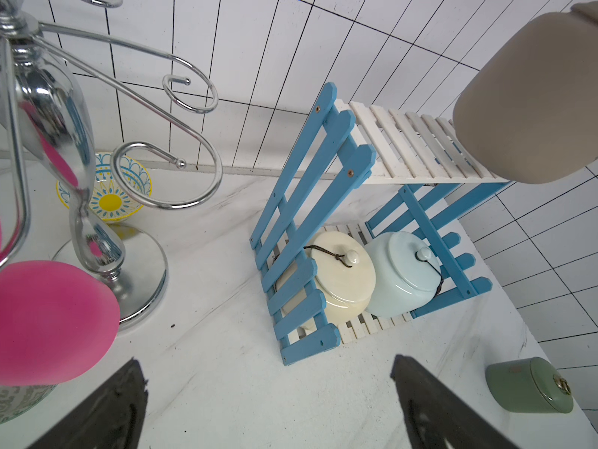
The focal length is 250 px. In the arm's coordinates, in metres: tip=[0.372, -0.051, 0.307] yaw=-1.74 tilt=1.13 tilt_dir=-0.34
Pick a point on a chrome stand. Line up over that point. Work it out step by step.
Chrome stand: at (26, 85)
Going straight down, the gripper lands at: (185, 404)
Error right in the image ≈ -0.135 m
Error up in the image ≈ 0.123 m
Image right, in the arm's axes = (cos(yaw), sin(yaw)) = (cos(-1.74), sin(-1.74)) = (-0.168, -0.986)
Image up, in the arm's axes = (-sin(yaw), cos(yaw)) = (0.986, -0.168)
Move = error right × image right + error up × image up = -0.135 × (-0.168, -0.986) + 0.123 × (0.986, -0.168) = (0.144, 0.112) m
Goal = tip + move = (0.372, -0.051) + (0.144, 0.112) = (0.516, 0.061) m
Length of the move = √(0.144² + 0.112²) = 0.182 m
Lined up to begin with (within 0.02 m)? 0.182 ≥ 0.02, so no
